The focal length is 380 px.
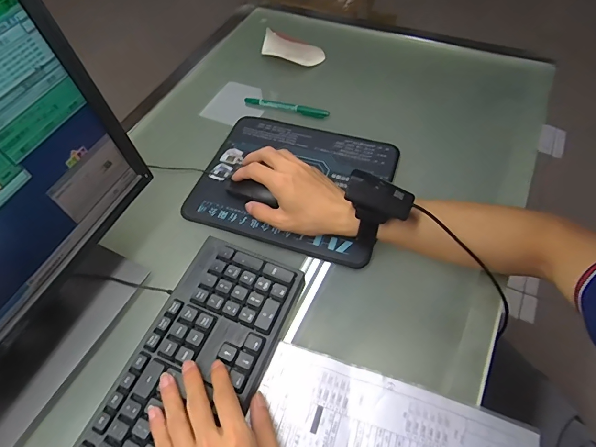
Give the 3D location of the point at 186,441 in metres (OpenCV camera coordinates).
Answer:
(-0.092, 0.180, 0.316)

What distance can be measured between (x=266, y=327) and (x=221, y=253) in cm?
10.3

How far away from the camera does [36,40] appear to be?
29.9 cm

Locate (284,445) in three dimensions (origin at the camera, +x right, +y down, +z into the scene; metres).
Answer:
(-0.013, 0.204, 0.352)

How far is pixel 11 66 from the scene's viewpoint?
28.8cm

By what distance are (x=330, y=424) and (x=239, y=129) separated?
423 millimetres

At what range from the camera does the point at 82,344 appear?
0.436 m

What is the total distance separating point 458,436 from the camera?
0.347 meters

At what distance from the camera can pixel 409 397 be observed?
360 millimetres

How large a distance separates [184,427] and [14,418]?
0.642 feet

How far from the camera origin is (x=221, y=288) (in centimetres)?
42.0

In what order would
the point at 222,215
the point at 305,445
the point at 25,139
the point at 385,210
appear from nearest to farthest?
the point at 25,139 < the point at 305,445 < the point at 385,210 < the point at 222,215

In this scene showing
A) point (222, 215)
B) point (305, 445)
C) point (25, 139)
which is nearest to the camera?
point (25, 139)

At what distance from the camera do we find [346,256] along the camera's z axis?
457 millimetres

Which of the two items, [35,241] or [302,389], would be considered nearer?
[302,389]

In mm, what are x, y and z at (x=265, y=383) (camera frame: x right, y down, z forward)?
(-33, 161, 385)

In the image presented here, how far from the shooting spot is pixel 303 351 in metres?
0.399

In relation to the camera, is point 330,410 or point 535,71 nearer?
point 330,410

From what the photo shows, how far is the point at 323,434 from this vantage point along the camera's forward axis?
1.165 ft

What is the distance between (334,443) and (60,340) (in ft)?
1.050

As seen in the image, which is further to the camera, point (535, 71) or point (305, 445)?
point (535, 71)

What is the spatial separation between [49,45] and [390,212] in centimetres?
33.6

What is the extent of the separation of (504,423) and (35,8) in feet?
1.729
